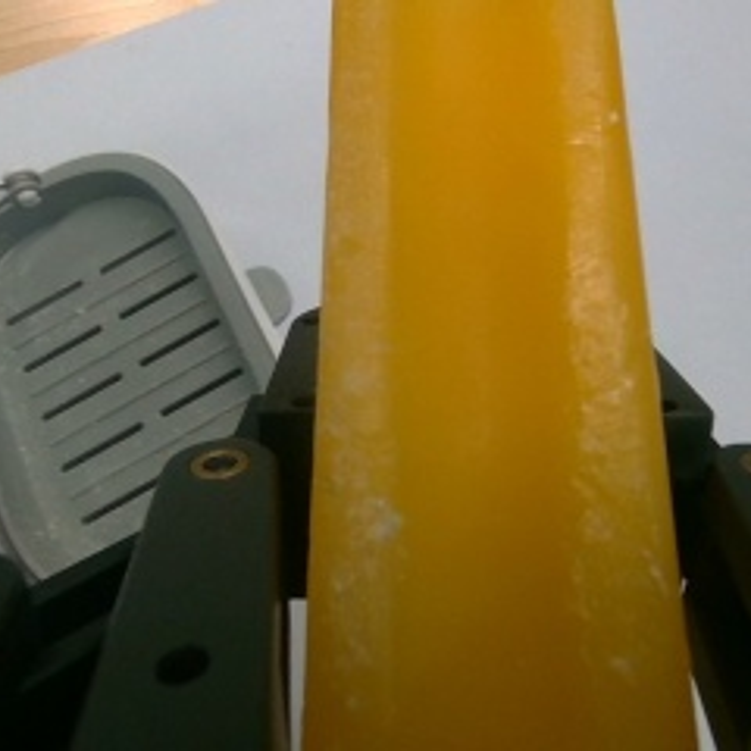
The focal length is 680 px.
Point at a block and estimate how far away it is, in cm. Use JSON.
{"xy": [486, 342], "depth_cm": 7.3}
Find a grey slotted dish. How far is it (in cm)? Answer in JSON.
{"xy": [89, 336], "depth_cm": 19.4}
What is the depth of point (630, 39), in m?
0.31
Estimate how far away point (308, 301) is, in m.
0.24
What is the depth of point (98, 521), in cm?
18.0
